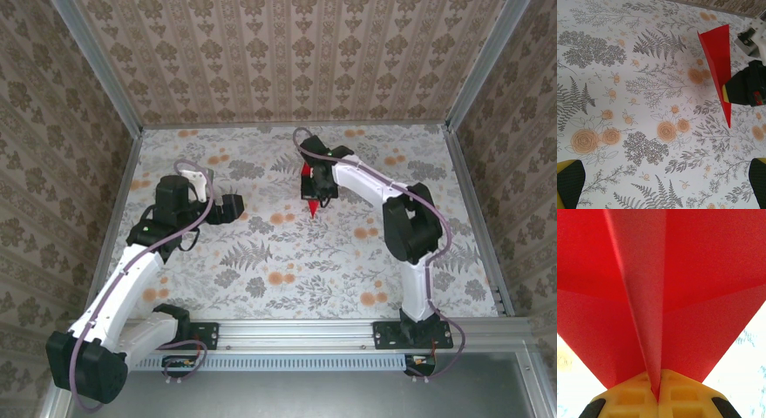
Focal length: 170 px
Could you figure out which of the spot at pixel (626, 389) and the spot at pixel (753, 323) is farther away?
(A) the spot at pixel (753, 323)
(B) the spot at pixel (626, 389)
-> (A)
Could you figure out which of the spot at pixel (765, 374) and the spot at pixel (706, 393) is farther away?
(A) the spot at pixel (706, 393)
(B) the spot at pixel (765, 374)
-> (B)
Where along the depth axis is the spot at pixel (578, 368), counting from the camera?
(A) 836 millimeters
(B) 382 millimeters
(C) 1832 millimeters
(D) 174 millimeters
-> (D)
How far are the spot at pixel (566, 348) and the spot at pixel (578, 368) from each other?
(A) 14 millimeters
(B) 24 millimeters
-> (B)
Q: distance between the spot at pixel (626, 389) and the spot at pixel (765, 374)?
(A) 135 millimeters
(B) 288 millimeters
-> (A)
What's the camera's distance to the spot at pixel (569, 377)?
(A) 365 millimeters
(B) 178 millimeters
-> (B)
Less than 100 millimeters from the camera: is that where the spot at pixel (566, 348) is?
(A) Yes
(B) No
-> (B)
